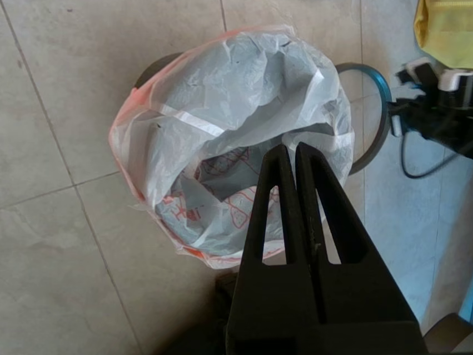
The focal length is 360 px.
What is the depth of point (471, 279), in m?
1.345
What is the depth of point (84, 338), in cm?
67.2
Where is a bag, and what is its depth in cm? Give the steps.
Position in the image: (246, 95)
Endpoints: (147, 206), (332, 63)
Span in the image = √((332 - 147)² + (206 - 63)²) = 234 px
True span ≈ 24.4 cm
Distance from the camera = focal length · true span / span in the image = 360 · 24.4 / 234 = 37.5 cm
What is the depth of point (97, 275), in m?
0.648
